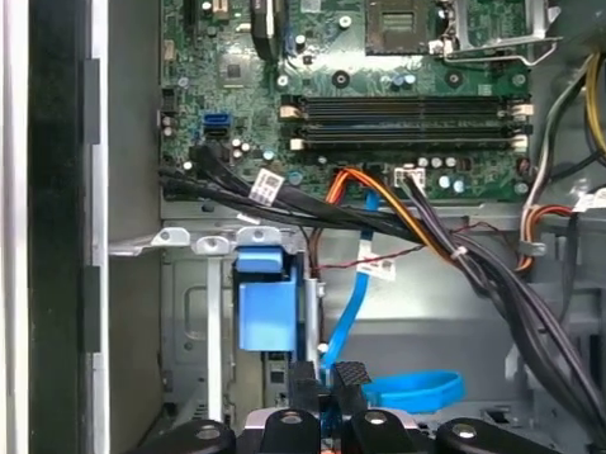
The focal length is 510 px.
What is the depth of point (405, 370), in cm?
34.7
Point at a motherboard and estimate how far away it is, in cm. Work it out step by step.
Position in the image: (339, 18)
Endpoints: (161, 36), (535, 42)
Apparent size = sqrt((535 - 161)**2 + (42 - 36)**2) = 374 px
Actual size ~ 24.0 cm
Distance from the camera = focal length * actual size / apparent size = 510 * 24.0 / 374 = 32.7 cm
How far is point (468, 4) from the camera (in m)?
0.331
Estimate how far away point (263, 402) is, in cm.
19.6
